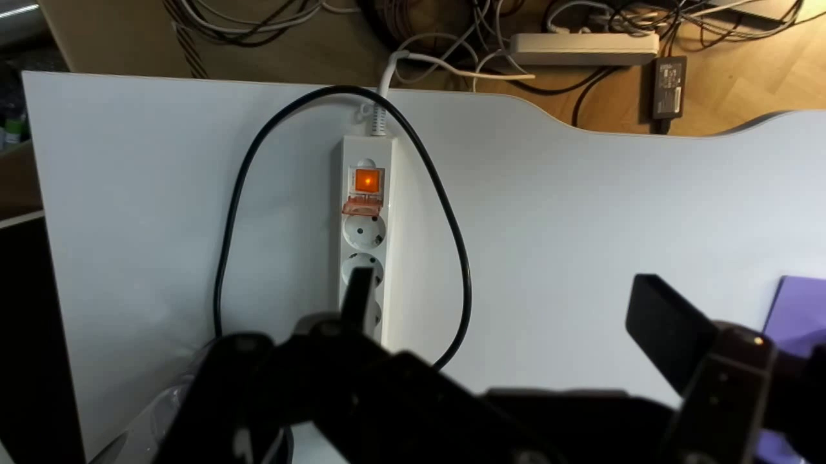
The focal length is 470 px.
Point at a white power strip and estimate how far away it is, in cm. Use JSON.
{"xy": [537, 49], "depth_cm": 103.0}
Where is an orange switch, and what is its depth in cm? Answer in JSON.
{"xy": [365, 174], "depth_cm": 42.4}
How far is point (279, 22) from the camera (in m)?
1.123
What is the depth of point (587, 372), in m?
0.504
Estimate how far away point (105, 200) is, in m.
0.486
